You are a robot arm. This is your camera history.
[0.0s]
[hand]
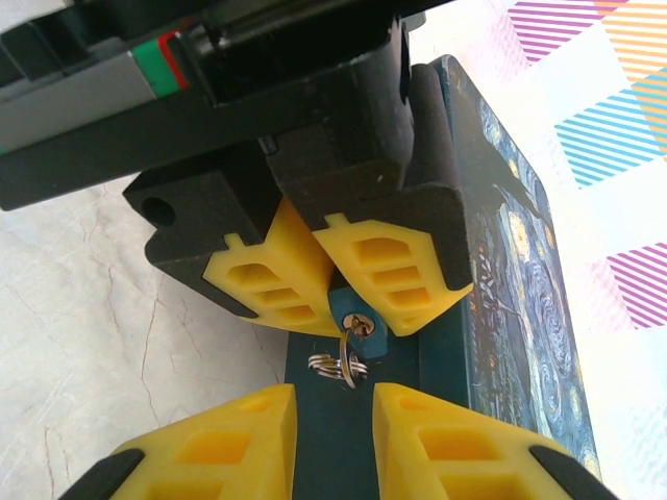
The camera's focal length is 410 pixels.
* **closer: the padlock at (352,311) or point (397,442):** Point (397,442).
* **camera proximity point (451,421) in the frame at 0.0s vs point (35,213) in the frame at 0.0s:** Point (451,421) in the frame at 0.0s.
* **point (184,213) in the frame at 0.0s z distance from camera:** 3 inches.
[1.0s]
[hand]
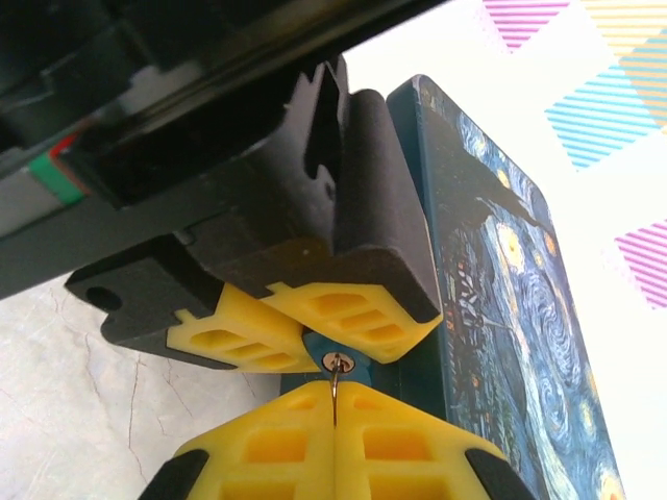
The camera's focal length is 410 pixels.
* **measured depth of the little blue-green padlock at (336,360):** 4 inches.
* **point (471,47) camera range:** 17 inches.
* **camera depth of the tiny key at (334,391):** 3 inches.
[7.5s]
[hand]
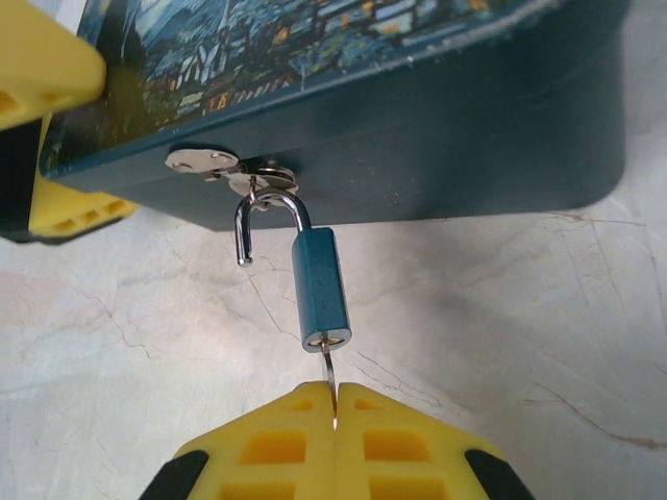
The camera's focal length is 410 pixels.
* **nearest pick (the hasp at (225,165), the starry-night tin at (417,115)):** The starry-night tin.
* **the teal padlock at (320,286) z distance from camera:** 4 inches.
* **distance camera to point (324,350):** 4 inches.
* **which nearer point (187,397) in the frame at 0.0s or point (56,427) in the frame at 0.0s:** Point (56,427) in the frame at 0.0s.
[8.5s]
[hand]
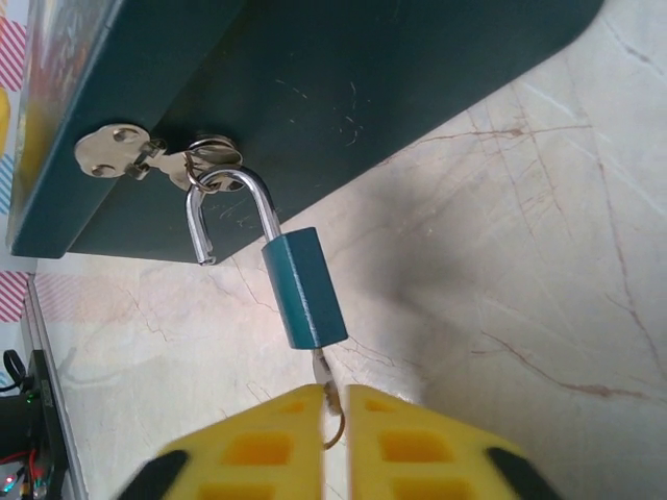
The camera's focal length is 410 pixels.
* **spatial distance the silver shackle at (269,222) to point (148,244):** 3 inches.
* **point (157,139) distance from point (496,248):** 3 inches.
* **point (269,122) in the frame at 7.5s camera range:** 3 inches.
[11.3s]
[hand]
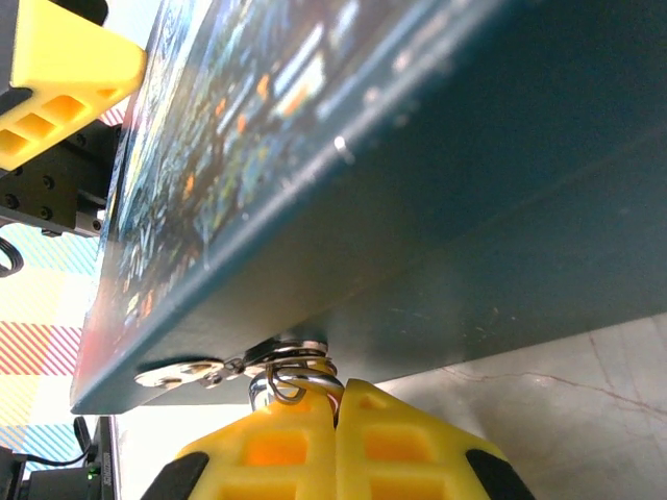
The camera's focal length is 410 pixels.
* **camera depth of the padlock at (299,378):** 3 inches.
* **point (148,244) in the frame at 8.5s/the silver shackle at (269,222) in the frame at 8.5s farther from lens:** Point (148,244) in the frame at 8.5s.
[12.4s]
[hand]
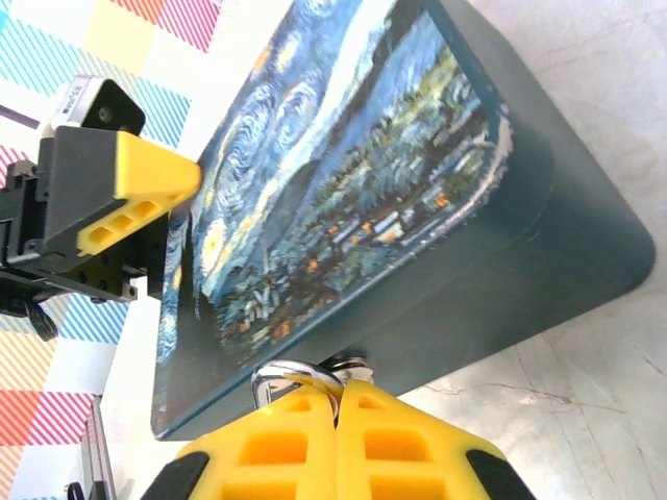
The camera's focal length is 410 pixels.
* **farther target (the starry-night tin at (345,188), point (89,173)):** Point (89,173).
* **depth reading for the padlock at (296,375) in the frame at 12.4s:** 3 inches.
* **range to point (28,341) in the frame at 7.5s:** 12 inches.
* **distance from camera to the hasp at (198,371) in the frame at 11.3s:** 3 inches.
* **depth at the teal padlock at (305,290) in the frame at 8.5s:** 4 inches.
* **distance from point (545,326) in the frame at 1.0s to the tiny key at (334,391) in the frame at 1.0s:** 5 inches.
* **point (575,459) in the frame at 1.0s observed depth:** 6 inches.
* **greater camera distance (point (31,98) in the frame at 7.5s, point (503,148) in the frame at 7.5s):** Point (31,98) in the frame at 7.5s.
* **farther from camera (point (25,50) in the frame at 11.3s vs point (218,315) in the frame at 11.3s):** Point (25,50) in the frame at 11.3s.
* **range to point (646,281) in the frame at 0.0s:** 18 inches.
